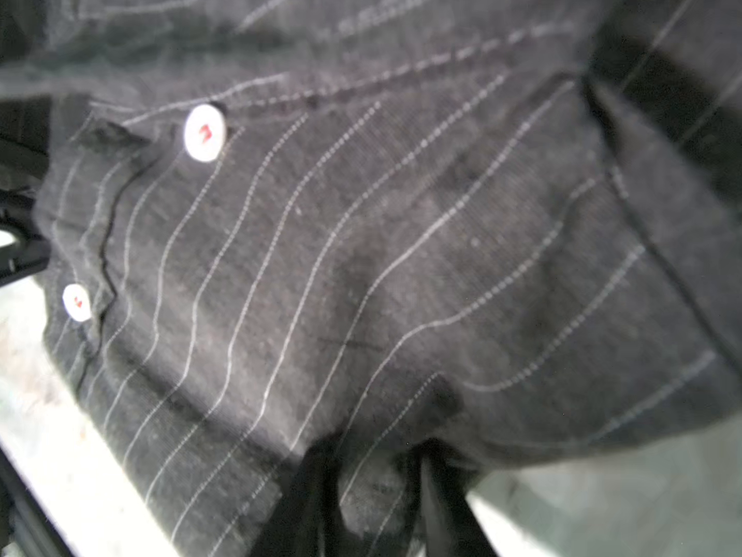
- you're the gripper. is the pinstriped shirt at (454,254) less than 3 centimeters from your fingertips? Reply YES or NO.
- NO.
